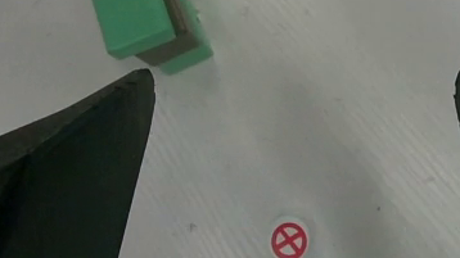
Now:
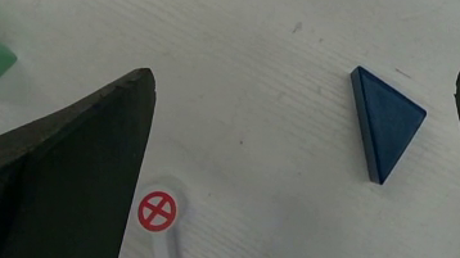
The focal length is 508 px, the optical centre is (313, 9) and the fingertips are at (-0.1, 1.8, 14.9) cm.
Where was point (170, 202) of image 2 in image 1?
[302, 235]
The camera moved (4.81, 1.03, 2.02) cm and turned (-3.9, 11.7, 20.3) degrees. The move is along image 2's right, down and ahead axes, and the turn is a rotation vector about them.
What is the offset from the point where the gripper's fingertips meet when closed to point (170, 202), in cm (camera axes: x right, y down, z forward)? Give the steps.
Match in image 1: (302, 235)
Lens distortion: small
Without the rotation = (302, 235) rotated by (3.9, -11.7, -20.3) degrees = (273, 205)
Disparity in x = 273 - 170 = 103 px
Pixels from centre = 273 - 313 = -40 px
Depth = (focal length × move right - pixels from centre × move ahead) / disparity = (508 × 4.81 - (-40) × 2.02) / 103 = (2443.48 - (-80.8)) / 103 = 2524.28 / 103 = 24.5 cm
Right of the camera = (x - centre x) × depth / focal length = (170 - 313) × 24.5 / 508 = -6.9 cm
Down from the camera = (y - centre y) × depth / focal length = (202 - 9) × 24.5 / 508 = 9.3 cm
Offset = (right, down, depth) - fingertips = (-6.9, 9.3, 24.5) - (-0.1, 1.8, 14.9) = (-6.8, 7.5, 9.6) cm
Between the fingers? no
